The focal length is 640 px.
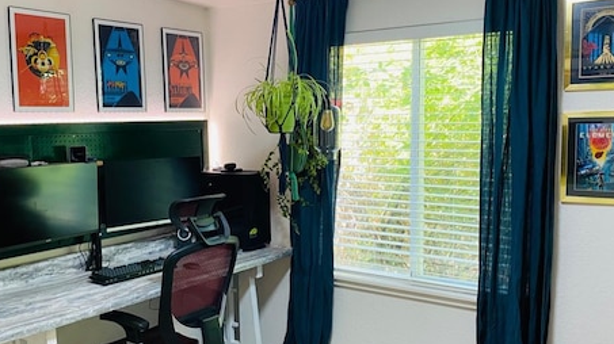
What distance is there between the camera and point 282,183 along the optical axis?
3.81 m

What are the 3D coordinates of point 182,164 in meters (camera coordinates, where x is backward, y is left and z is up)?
(-3.69, 0.73, 0.04)

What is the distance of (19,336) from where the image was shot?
234 centimetres

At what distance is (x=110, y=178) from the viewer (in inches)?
130

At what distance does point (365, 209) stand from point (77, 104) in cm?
171

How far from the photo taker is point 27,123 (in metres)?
3.07

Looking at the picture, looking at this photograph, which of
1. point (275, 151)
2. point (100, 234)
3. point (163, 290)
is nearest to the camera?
point (163, 290)

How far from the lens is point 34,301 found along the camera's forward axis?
8.91 ft

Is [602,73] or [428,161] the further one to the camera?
[428,161]

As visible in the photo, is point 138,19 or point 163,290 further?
point 138,19

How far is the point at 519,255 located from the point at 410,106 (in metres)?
0.98

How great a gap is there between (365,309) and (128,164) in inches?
62.5

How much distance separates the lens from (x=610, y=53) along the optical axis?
9.67ft

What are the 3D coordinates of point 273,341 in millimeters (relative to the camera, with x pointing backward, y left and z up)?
(-4114, 221, -1106)

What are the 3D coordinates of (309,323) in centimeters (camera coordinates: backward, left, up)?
(-384, -2, -91)

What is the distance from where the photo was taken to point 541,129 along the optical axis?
10.0 feet

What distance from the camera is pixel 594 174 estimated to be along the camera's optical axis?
3.02 meters

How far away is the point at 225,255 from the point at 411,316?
3.93 feet

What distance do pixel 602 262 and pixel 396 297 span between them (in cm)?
107

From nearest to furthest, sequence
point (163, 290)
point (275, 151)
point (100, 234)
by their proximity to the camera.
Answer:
point (163, 290) < point (100, 234) < point (275, 151)

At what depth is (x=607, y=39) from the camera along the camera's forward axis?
2.95 meters

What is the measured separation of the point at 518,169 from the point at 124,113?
213 cm

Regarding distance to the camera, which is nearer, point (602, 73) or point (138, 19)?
point (602, 73)
